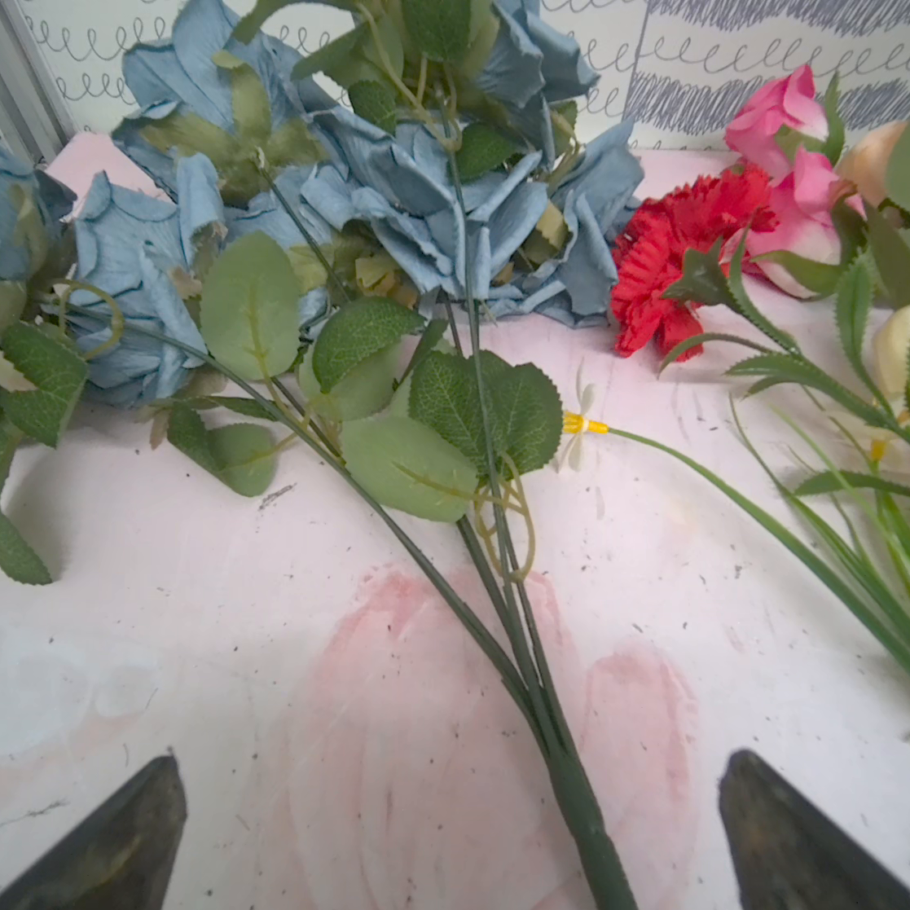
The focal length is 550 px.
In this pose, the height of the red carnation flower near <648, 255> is 63 millimetres.
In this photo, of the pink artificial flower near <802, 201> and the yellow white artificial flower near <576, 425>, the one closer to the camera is the yellow white artificial flower.
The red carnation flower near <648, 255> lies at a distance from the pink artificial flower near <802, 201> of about 87 millimetres.
